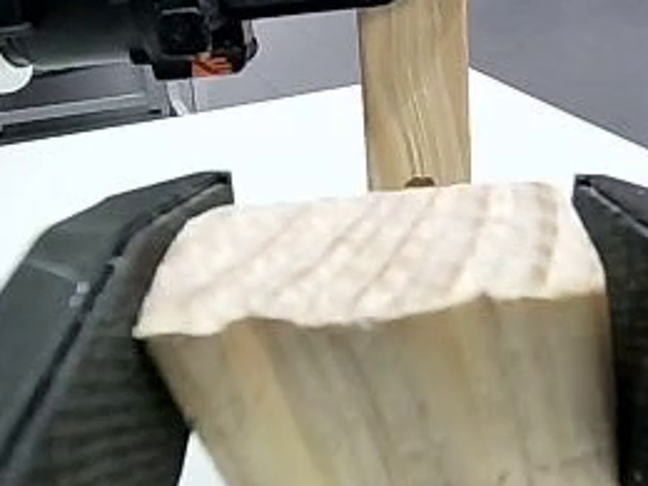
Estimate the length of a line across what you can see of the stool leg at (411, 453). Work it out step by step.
True span ≈ 4.2 cm
Edge pixels: (219, 475), (610, 431)
Apparent span = √((610 − 219)² + (475 − 431)²) = 393 px
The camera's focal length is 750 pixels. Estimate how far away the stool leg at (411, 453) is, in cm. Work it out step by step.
Distance = focal length × true span ÷ apparent span = 750 × 4.2 ÷ 393 = 8.0 cm
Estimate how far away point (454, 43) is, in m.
0.247
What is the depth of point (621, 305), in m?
0.077
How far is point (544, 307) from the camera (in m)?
0.073
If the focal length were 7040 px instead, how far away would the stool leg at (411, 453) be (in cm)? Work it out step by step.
Distance = focal length × true span ÷ apparent span = 7040 × 4.2 ÷ 393 = 75.2 cm
